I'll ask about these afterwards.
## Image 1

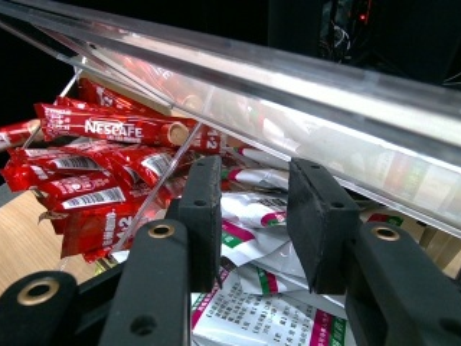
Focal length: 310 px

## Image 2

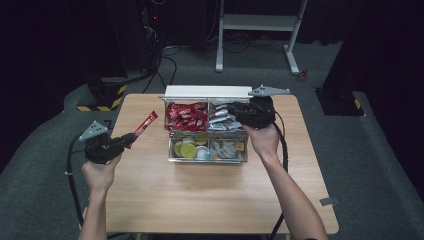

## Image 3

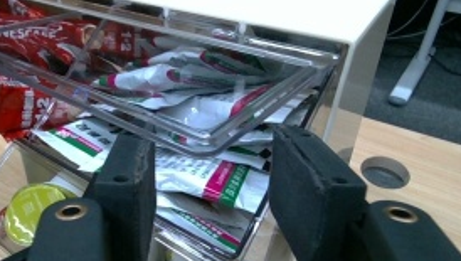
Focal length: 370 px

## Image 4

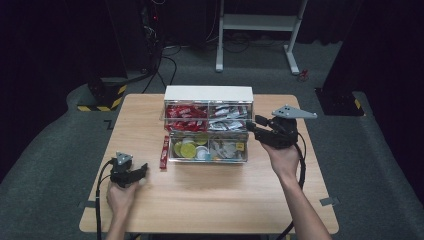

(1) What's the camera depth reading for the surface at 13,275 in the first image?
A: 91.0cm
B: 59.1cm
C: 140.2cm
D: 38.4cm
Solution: D
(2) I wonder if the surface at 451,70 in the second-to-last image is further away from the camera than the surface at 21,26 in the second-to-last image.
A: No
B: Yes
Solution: B
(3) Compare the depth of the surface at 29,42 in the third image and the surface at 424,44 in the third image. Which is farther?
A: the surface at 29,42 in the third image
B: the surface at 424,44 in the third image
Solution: B
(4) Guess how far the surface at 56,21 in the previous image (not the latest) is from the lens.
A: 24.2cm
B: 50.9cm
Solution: A
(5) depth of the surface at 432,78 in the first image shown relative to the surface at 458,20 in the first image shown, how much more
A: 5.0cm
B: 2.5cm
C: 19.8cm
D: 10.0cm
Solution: C
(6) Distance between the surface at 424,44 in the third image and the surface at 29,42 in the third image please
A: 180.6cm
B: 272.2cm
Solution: A
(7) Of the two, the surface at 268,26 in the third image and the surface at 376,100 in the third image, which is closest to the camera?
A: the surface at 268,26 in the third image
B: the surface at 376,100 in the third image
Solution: A
